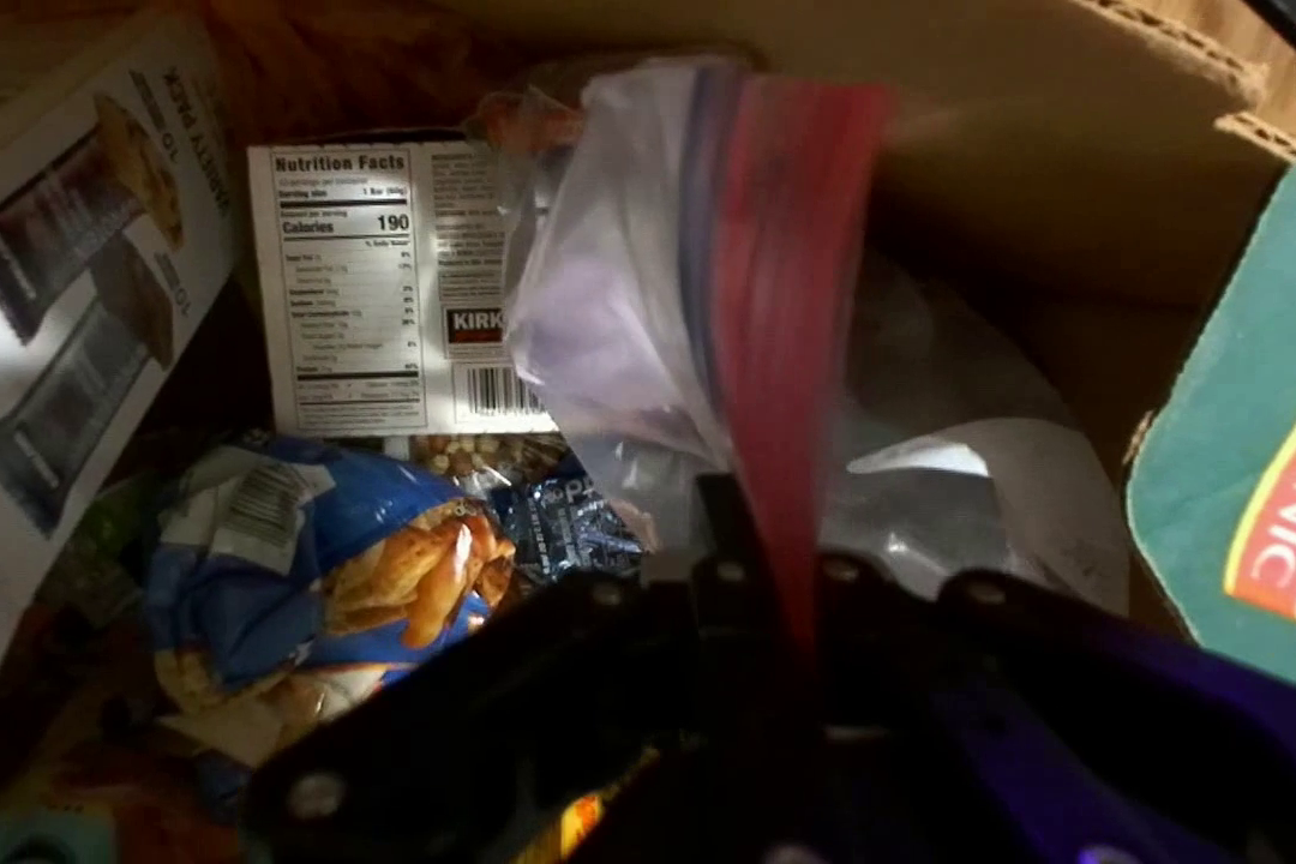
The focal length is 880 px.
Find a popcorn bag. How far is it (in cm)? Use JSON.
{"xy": [331, 559], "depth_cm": 32.6}
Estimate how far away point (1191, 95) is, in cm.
15.3
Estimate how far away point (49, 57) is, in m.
0.282
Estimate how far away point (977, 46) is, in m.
0.168
